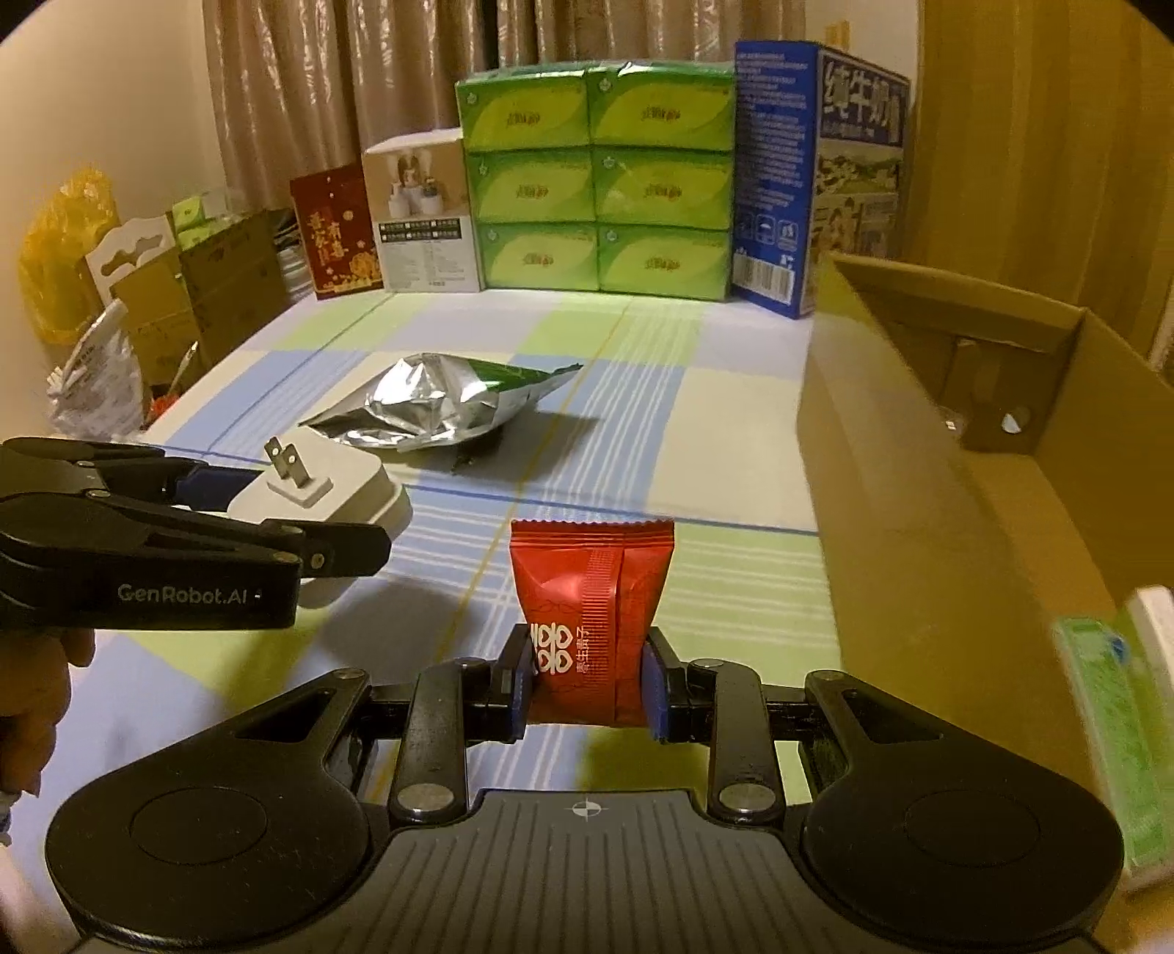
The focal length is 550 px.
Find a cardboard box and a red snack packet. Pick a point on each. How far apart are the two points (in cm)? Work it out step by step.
Cardboard box: pixel (821, 117), depth ≈ 36.2 cm
Red snack packet: pixel (588, 584), depth ≈ 13.7 cm
Gap in the image plane ≈ 42.0 cm
Depth gap = 36.2 - 13.7 = 22.5 cm
Total distance = sqrt(gap in the image plane^2 + depth gap^2) = sqrt(42.0^2 + 22.5^2) = 47.6 cm
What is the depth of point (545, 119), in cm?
43.0
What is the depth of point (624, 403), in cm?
39.6
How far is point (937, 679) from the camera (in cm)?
12.9
